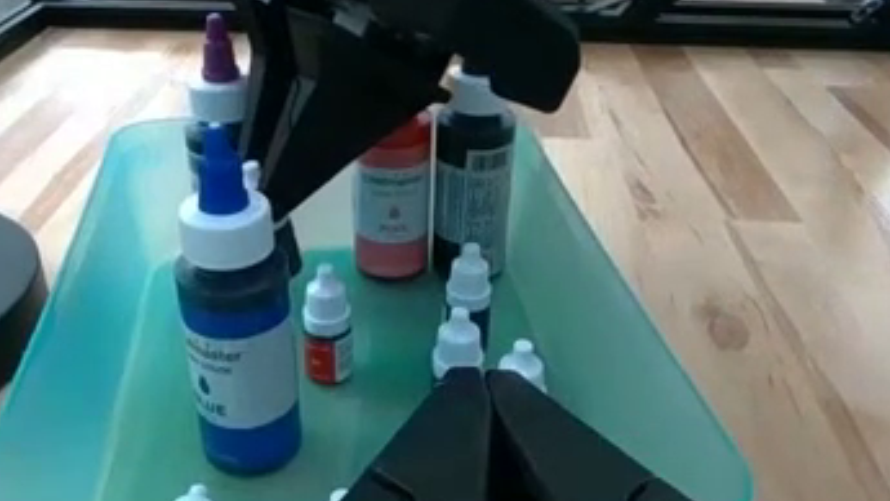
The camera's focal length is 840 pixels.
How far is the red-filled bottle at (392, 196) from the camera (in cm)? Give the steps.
Real span ≈ 3.4 cm
Edges: (354, 196), (429, 196)
Span in the image = 429 − 354 = 75 px
Depth = focal length × real span / span in the image = 840 × 3.4 / 75 = 38.1 cm
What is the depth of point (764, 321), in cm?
36.6
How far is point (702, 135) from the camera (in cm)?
54.1
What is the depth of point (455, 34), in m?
0.227
